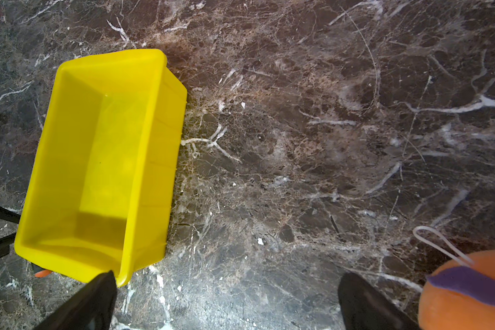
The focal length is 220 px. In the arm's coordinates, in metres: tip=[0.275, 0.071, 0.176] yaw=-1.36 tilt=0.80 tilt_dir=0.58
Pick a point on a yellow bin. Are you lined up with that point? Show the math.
Yellow bin: pixel (151, 158)
Where the gripper would land if it went straight down: (274, 246)
Gap right in the image ≈ -0.115 m
Gap up in the image ≈ 0.085 m
Image right, in the arm's axes = (cos(yaw), sin(yaw)) = (cos(-1.36), sin(-1.36)) = (0.209, -0.978)
Image up, in the arm's axes = (-sin(yaw), cos(yaw)) = (0.978, 0.209)
Move = gap right × image right + gap up × image up = -0.115 × (0.209, -0.978) + 0.085 × (0.978, 0.209) = (0.059, 0.130) m
Target = tip + move = (0.275, 0.071) + (0.059, 0.130) = (0.334, 0.201) m
Length of the move = √(0.059² + 0.130²) = 0.143 m
Lined up (within 0.02 m)? 0.143 ≥ 0.02, so no
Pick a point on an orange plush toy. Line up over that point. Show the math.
Orange plush toy: pixel (478, 314)
Where the gripper would land if it went straight down: (274, 246)
Gap right in the image ≈ 0.120 m
Gap up in the image ≈ -0.022 m
Image right, in the arm's axes = (cos(yaw), sin(yaw)) = (cos(-1.36), sin(-1.36)) = (0.209, -0.978)
Image up, in the arm's axes = (-sin(yaw), cos(yaw)) = (0.978, 0.209)
Move = gap right × image right + gap up × image up = 0.120 × (0.209, -0.978) + (-0.022) × (0.978, 0.209) = (0.004, -0.122) m
Target = tip + move = (0.275, 0.071) + (0.004, -0.122) = (0.279, -0.051) m
Length of the move = √(0.004² + (-0.122)²) = 0.122 m
Already lined up (within 0.02 m)? 0.122 ≥ 0.02, so no
